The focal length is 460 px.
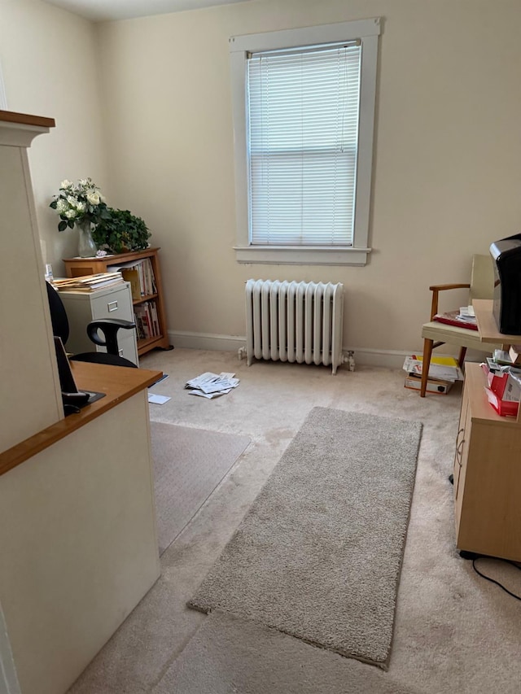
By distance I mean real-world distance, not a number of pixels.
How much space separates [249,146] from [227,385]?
1818 millimetres

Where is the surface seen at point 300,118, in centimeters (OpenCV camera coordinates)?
(29, -165, 333)

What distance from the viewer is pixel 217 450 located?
2467mm

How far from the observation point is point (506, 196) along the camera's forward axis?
306 centimetres

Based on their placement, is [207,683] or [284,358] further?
[284,358]

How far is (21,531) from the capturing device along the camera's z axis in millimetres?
1074

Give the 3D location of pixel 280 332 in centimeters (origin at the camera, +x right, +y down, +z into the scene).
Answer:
(15, -11, 354)

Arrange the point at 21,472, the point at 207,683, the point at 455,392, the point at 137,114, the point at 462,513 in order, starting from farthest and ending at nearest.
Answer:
the point at 137,114
the point at 455,392
the point at 462,513
the point at 207,683
the point at 21,472

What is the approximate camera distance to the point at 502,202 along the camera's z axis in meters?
3.08

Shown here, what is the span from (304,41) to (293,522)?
307 cm

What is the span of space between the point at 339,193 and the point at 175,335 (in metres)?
1.88

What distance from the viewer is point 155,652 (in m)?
1.36

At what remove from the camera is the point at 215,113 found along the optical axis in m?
3.50

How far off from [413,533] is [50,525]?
1358 mm

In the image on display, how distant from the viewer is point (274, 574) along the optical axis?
163 cm

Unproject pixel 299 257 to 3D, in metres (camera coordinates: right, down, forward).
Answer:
(0.31, -0.70, 3.58)

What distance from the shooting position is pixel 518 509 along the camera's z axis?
160cm

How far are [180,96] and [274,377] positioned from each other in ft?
7.53

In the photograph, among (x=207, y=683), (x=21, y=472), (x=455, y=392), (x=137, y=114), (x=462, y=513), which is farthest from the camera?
(x=137, y=114)

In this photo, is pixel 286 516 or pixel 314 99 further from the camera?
pixel 314 99

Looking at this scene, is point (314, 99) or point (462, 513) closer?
point (462, 513)

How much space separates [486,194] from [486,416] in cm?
211

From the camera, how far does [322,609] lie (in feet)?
4.87
